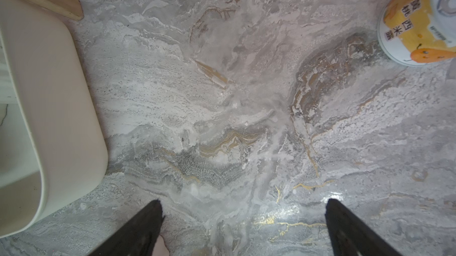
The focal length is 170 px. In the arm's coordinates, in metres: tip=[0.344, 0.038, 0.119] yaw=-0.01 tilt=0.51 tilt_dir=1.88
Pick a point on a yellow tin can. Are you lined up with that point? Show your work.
Yellow tin can: pixel (429, 27)
Spot straight below the gripper: (258, 160)
Offset right in the picture ~ 0.131 m
Offset up in the picture ~ 0.111 m
Picture right, in the arm's axes = (cos(yaw), sin(yaw)) = (cos(-0.01), sin(-0.01)) = (1.000, -0.010)
Picture up, in the arm's axes = (-sin(yaw), cos(yaw)) = (0.010, 1.000)
Move = offset right * picture right + offset up * picture up = 0.131 * (1.000, -0.010) + 0.111 * (0.010, 1.000) = (0.132, 0.110) m
Target = tip + move = (0.344, 0.038) + (0.132, 0.110) = (0.476, 0.148) m
Length of the move = sqrt(0.132**2 + 0.110**2) = 0.172 m
Lined up (within 0.02 m)? 0.172 >= 0.02, so no
